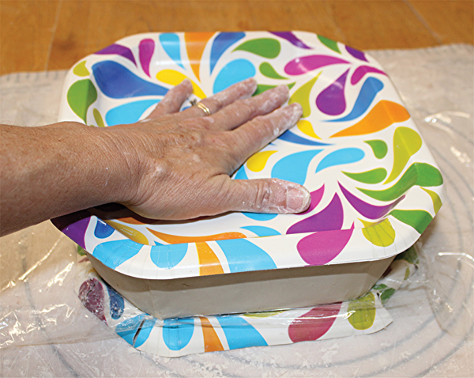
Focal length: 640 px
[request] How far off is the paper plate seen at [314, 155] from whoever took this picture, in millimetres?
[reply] 440 mm.
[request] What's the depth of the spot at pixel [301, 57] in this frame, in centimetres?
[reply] 49.5 cm.
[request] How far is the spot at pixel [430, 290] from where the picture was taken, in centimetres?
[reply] 42.2 cm.
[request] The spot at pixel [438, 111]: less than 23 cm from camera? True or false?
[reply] False.
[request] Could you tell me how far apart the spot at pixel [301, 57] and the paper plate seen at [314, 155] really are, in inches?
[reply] 3.8 in.
